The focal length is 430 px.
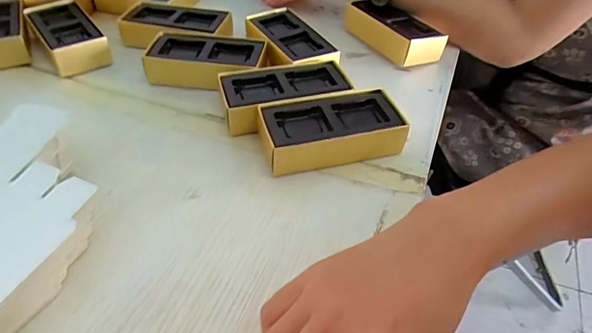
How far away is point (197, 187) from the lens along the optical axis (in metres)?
0.34

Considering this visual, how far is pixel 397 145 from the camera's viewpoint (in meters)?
0.36

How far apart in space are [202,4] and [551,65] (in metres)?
0.53

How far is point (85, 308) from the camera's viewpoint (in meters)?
0.26

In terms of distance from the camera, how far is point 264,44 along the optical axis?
0.45 m

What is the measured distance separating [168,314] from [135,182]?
0.12 metres

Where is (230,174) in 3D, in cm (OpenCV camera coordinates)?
(-5.4, 0.7, 35.7)

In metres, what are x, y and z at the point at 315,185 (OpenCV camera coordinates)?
(0.015, 0.015, 0.345)

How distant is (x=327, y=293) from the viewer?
19.9cm

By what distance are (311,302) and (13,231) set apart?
0.20m

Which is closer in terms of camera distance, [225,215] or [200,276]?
[200,276]

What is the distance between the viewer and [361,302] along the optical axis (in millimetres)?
193

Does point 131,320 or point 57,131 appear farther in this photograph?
point 57,131

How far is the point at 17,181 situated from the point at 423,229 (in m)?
0.27

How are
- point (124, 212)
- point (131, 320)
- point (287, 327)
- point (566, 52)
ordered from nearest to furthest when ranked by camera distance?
point (287, 327)
point (131, 320)
point (124, 212)
point (566, 52)

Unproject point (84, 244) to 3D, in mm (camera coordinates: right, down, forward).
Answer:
(-143, 53, 289)

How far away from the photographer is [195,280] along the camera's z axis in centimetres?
28.0

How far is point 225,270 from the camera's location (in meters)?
0.29

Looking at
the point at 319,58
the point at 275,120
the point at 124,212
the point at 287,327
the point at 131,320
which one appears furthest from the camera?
the point at 319,58

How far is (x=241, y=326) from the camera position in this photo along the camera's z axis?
258 mm

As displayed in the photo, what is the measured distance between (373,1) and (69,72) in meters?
0.35

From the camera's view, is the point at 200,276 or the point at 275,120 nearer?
the point at 200,276

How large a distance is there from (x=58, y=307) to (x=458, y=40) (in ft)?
1.57
